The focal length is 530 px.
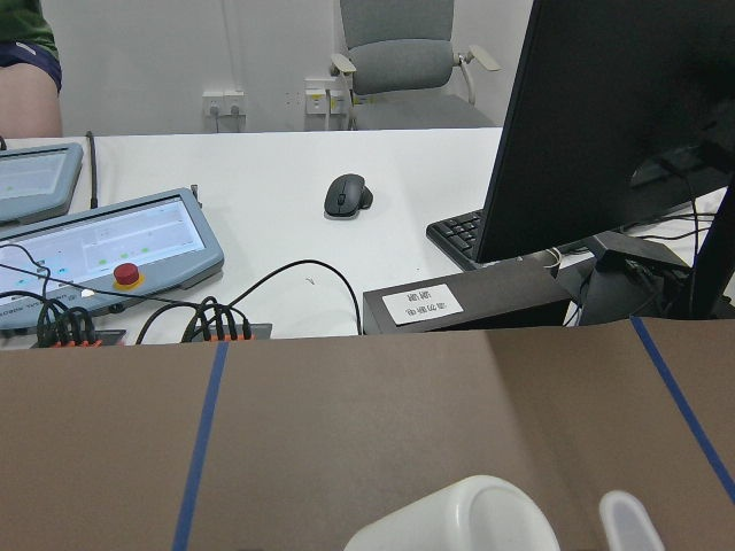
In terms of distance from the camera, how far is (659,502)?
1.253ft

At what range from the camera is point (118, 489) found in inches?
15.21

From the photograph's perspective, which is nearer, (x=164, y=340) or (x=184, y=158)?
(x=164, y=340)

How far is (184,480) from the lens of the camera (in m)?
0.393

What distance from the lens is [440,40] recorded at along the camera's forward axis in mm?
2036

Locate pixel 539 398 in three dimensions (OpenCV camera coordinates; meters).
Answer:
(0.145, 0.107, 0.452)

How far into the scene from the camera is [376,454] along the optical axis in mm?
411

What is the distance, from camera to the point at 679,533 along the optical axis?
0.365 m

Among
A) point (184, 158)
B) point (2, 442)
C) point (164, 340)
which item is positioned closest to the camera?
point (2, 442)

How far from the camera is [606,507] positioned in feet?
0.711

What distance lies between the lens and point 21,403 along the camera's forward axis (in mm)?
445

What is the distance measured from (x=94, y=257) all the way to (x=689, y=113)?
0.727 meters

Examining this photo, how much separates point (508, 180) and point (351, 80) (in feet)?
5.285

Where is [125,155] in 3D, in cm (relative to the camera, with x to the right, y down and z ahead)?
(-46.2, -22.5, 100.8)

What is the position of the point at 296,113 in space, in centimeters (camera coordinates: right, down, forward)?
(-31.7, -70.7, 233.5)

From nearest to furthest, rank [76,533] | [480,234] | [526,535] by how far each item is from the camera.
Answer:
[526,535]
[76,533]
[480,234]

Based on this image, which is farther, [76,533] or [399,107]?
[399,107]

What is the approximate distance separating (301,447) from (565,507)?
0.199 meters

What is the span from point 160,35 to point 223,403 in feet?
6.798

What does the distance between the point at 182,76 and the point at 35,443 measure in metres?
2.084

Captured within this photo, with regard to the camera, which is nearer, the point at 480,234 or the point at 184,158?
the point at 480,234

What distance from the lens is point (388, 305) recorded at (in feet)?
1.944

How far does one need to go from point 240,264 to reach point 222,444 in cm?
37.7
